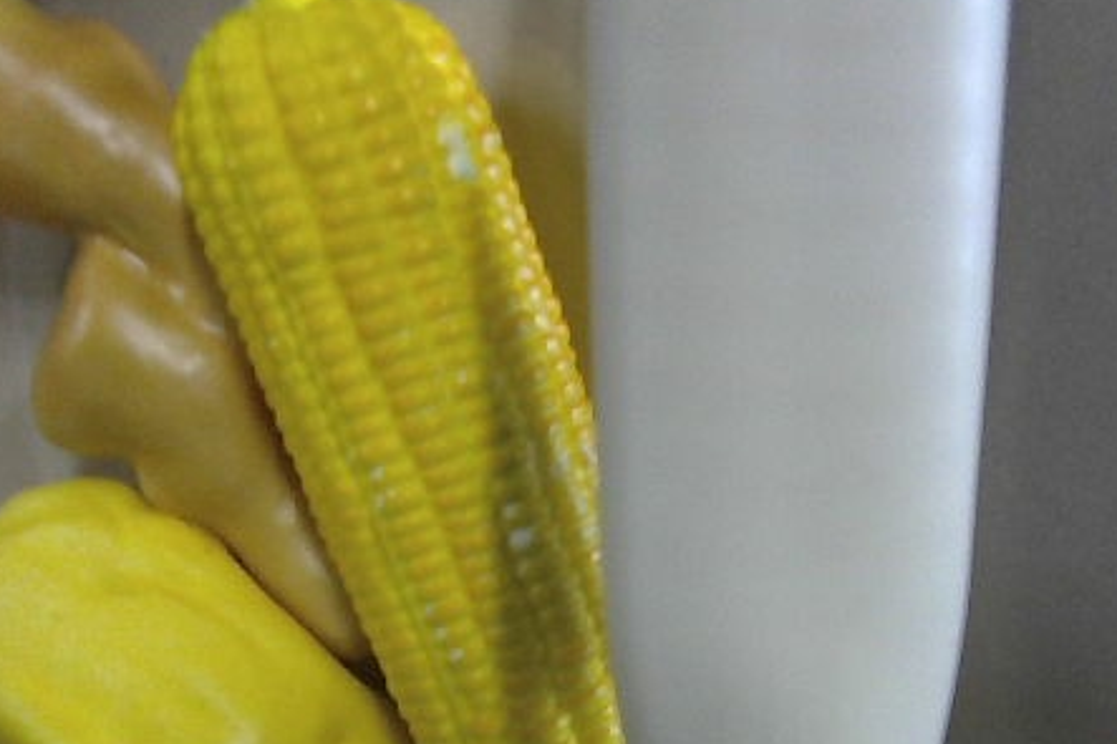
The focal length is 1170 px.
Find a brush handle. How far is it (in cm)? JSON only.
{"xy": [800, 79], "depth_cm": 10.4}
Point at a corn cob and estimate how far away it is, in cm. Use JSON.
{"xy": [356, 205], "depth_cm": 18.6}
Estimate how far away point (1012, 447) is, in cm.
23.3
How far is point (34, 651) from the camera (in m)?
0.206
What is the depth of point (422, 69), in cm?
18.6
